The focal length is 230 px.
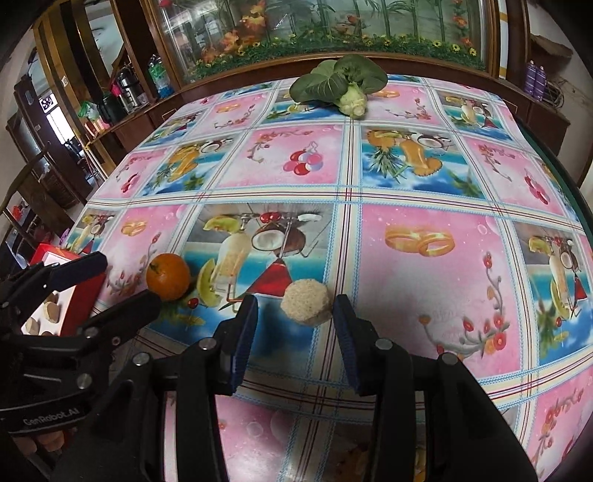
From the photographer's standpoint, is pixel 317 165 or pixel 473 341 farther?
pixel 317 165

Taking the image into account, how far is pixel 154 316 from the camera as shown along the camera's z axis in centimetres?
10.4

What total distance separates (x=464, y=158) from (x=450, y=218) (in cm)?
10.8

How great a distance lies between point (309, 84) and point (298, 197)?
0.698 feet

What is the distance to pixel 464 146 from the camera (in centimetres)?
20.0

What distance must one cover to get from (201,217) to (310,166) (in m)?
0.115

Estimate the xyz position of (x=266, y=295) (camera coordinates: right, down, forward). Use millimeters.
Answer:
(-18, 32, 142)

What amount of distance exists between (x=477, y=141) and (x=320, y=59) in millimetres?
957

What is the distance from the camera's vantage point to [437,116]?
25.1cm

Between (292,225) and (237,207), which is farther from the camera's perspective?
(237,207)

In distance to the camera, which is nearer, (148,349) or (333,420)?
(333,420)

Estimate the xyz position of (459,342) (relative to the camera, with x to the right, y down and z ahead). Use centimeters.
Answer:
(9.6, 5.7, 9.8)

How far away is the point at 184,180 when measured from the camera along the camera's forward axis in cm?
24.8

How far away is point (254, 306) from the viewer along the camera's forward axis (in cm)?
11.4

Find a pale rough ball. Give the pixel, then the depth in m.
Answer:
(306, 302), 0.117 m

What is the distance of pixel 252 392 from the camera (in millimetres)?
107

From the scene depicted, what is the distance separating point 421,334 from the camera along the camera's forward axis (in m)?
0.107

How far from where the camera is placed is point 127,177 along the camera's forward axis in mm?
308
